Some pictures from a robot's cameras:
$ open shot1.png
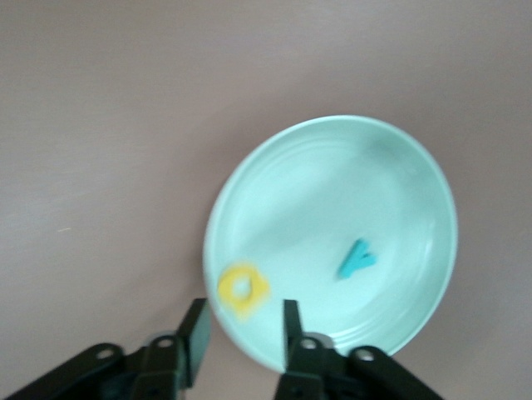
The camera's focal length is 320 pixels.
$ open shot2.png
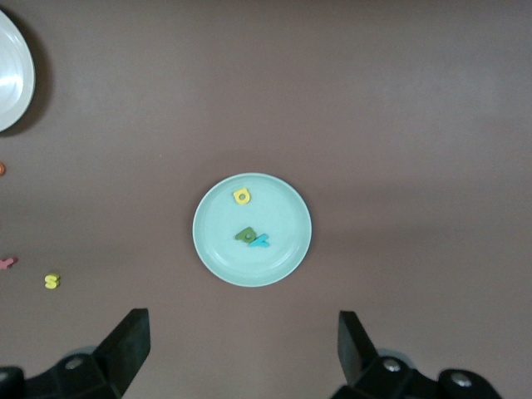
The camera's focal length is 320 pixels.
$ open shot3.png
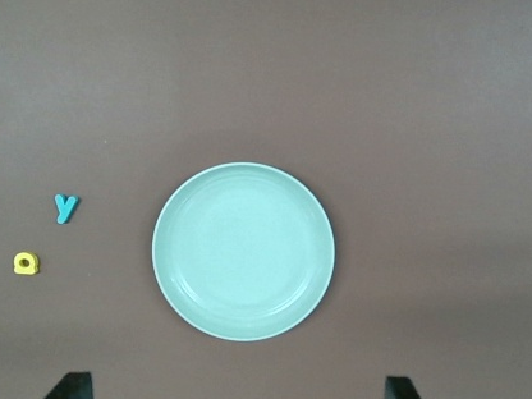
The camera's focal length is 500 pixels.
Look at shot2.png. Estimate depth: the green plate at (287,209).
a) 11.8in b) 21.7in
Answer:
b) 21.7in
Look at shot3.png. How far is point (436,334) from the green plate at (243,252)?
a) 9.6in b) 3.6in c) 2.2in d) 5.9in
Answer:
a) 9.6in
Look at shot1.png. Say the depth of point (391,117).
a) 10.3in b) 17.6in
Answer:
a) 10.3in
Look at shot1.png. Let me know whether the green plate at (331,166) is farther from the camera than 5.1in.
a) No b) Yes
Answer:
b) Yes
